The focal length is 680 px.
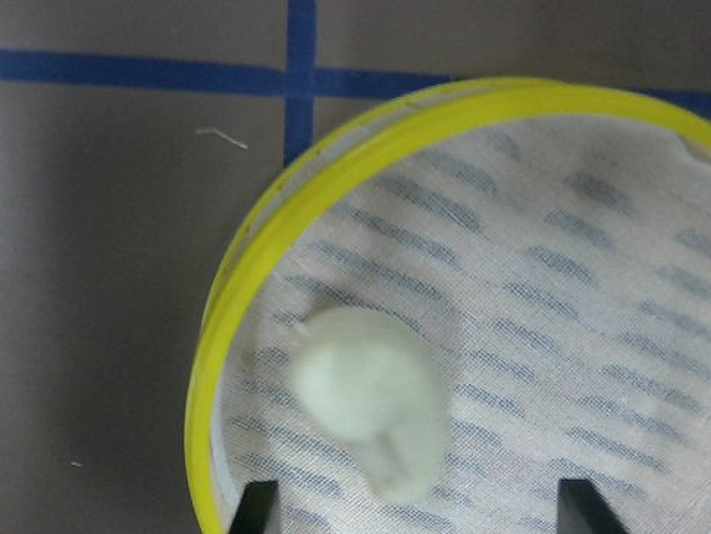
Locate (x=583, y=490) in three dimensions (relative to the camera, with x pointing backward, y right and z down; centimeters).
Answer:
(-15.3, 5.2, 5.0)

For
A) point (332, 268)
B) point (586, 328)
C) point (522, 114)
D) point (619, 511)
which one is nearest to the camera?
point (522, 114)

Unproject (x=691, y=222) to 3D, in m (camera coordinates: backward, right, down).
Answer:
(-0.239, 0.119, -0.016)

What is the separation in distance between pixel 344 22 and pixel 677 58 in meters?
0.127

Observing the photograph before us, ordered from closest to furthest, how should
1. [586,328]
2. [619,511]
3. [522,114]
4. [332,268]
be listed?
1. [522,114]
2. [332,268]
3. [586,328]
4. [619,511]

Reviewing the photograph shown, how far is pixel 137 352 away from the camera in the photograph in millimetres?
255

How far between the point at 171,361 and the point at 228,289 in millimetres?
79

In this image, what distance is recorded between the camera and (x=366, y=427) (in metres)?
0.245

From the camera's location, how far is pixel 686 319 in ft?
0.828

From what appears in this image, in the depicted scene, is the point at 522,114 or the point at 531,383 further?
the point at 531,383

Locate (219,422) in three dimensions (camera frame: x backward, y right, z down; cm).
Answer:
(-22.4, -4.5, 5.1)

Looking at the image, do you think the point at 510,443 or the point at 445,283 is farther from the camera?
the point at 510,443

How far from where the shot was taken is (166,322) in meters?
0.253

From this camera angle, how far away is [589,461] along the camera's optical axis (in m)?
0.265

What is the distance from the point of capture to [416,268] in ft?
0.763

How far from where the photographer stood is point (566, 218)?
235 millimetres

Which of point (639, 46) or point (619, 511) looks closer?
point (639, 46)

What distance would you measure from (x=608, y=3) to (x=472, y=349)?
0.134 meters

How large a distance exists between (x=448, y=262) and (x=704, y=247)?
0.309ft

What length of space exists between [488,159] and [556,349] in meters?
0.077

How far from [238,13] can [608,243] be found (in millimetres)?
150

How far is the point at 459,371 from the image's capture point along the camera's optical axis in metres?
0.247

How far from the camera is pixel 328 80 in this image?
23.8cm
